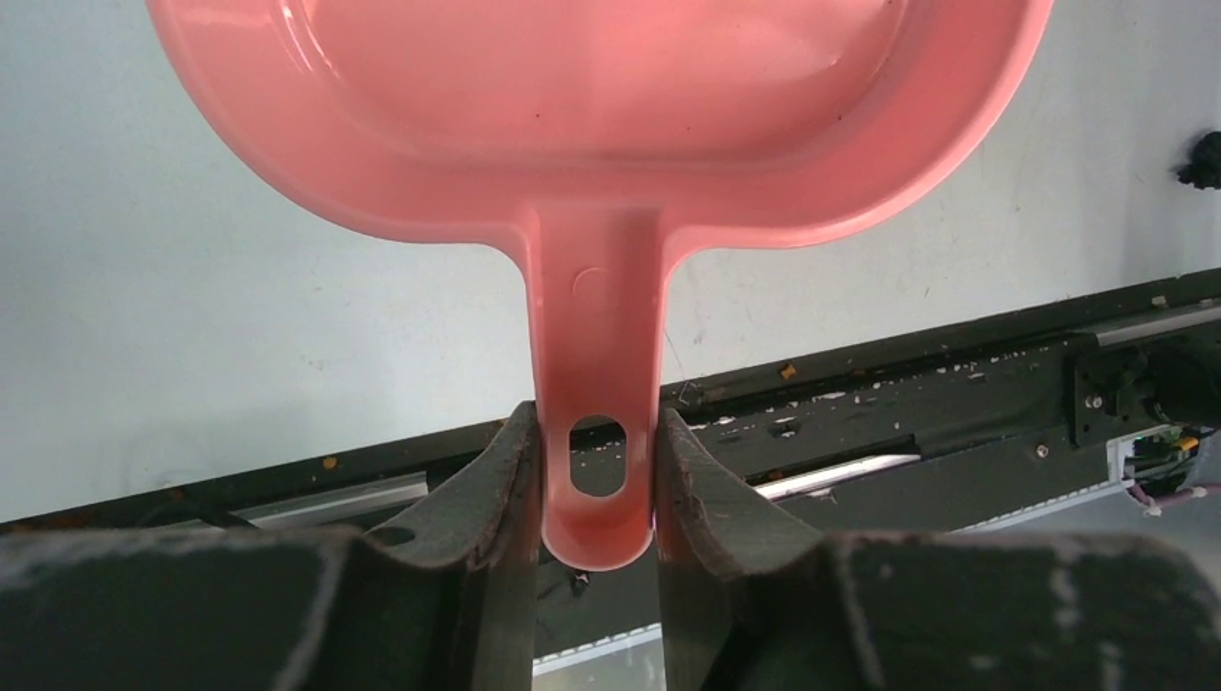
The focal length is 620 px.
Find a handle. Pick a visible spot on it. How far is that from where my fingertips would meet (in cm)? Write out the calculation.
Where the fingertips would meet: pixel (607, 421), depth ~ 14.9 cm
Handle: pixel (595, 277), depth ~ 12.1 cm
Forward = object depth - fingertip depth = 12.1 - 14.9 = -2.8 cm
Right of the fingertips ~ -0.2 cm
Down from the fingertips ~ -3.2 cm
Distance = sqrt(forward**2 + right**2 + down**2) = sqrt((-2.8)**2 + (-0.2)**2 + (-3.2)**2) = 4.3 cm
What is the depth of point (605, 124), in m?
0.128
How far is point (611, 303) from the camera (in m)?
0.122
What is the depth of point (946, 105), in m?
0.108
